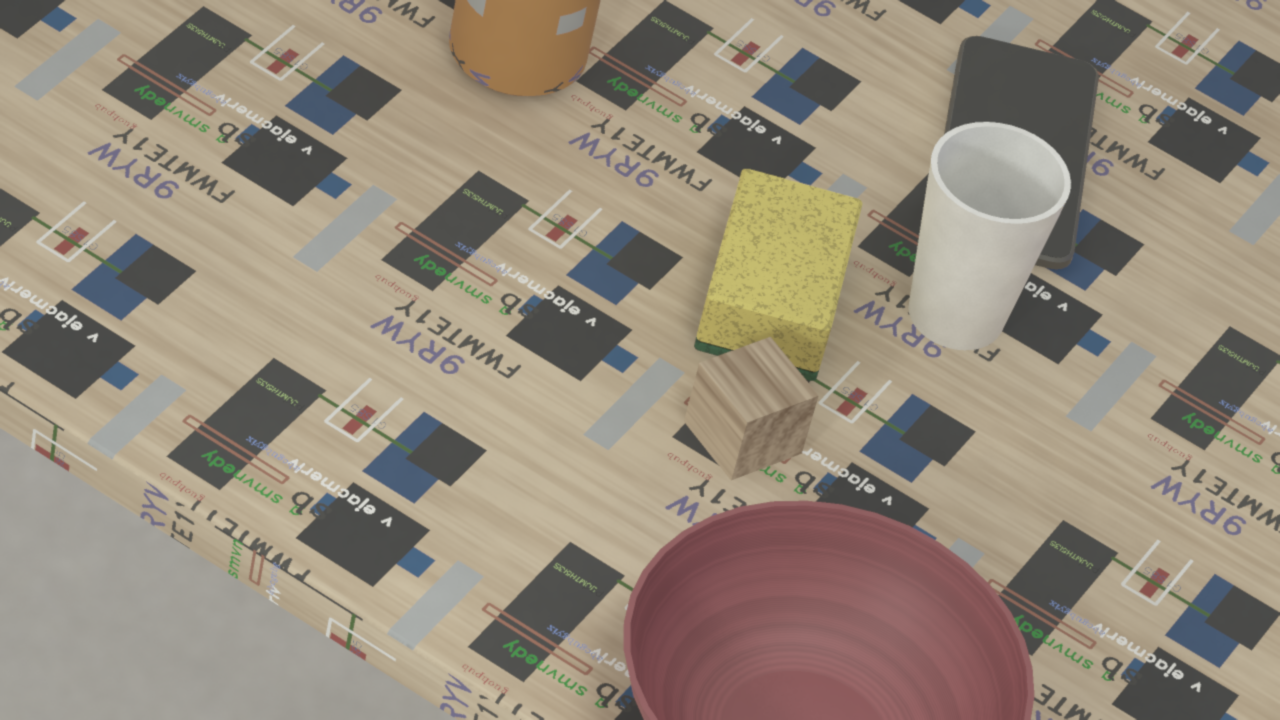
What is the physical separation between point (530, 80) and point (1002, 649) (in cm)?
43.0

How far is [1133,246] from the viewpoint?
2.402m

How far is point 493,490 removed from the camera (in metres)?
2.214

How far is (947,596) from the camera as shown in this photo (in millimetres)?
2159

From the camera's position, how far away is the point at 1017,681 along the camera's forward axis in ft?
6.951

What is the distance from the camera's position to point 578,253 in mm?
2331

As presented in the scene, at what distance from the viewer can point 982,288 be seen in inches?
90.20

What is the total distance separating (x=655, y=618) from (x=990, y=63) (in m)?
0.468

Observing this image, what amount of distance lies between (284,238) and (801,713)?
36.6cm

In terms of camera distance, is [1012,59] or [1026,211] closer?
[1026,211]

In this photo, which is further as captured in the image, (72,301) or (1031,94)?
(1031,94)

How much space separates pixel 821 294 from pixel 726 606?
0.643ft

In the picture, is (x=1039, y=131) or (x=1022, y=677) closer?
(x=1022, y=677)

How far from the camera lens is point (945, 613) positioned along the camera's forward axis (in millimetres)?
2160

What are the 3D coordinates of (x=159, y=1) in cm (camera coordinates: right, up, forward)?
(-24.5, 18.3, 240.3)

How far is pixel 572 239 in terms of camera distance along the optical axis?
2.337 metres

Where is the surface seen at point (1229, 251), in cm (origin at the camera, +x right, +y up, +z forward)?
(30.1, 5.5, 241.1)
